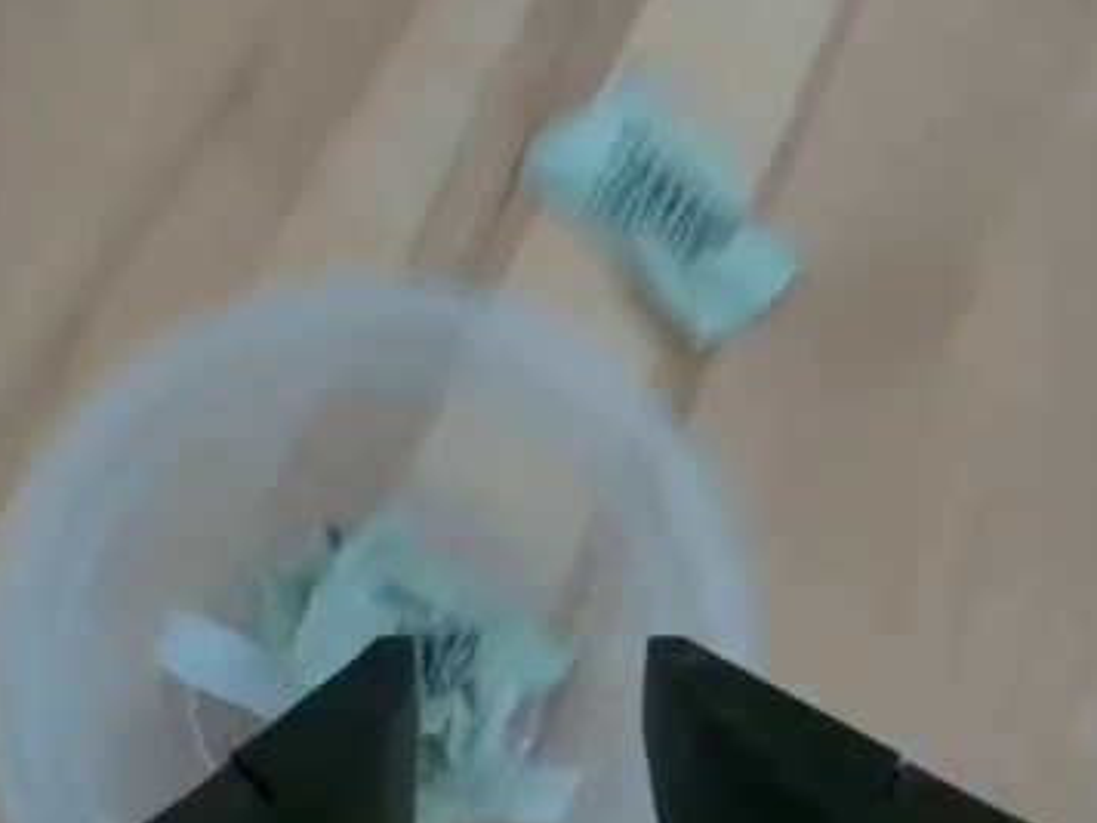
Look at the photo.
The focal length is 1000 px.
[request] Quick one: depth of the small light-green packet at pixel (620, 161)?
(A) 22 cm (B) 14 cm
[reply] A
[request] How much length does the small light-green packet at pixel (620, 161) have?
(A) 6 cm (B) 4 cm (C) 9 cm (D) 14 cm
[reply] A
